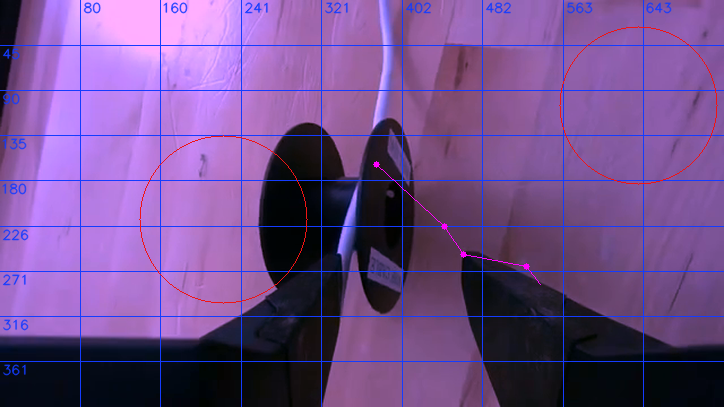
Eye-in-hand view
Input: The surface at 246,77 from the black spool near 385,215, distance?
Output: about 4.9 inches
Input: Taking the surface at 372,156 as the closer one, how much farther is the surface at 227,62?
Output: about 3.3 inches
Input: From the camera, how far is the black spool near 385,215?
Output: about 4.8 inches
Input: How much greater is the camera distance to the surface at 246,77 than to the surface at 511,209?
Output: about 1.8 inches
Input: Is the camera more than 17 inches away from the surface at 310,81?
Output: nope
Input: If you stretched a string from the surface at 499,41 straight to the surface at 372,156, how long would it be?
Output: about 3.3 inches
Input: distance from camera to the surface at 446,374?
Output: about 6.1 inches
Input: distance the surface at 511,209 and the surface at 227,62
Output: about 6.5 inches
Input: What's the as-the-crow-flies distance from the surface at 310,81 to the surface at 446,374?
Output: about 5.9 inches
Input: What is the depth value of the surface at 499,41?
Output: about 6.0 inches
